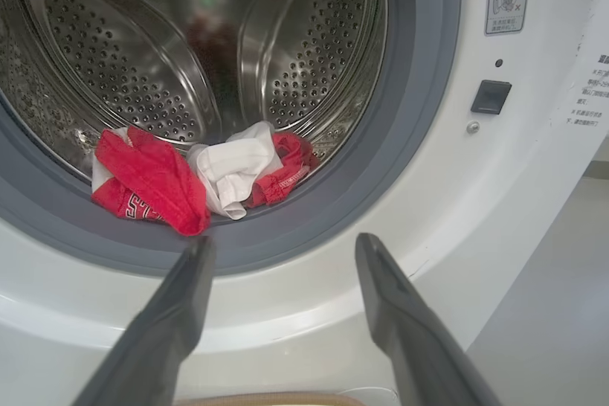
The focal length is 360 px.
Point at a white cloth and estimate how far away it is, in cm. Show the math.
Position in the image: (229, 163)
Opposite edges: (205, 186), (280, 159)
Apparent size = √((280 − 205)² + (186 − 159)²) = 80 px
True size ≈ 7.5 cm
Depth = focal length × true size / apparent size = 360 × 7.5 / 80 = 33.8 cm
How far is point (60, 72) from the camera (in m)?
0.536
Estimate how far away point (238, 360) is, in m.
0.351
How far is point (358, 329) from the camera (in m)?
0.348
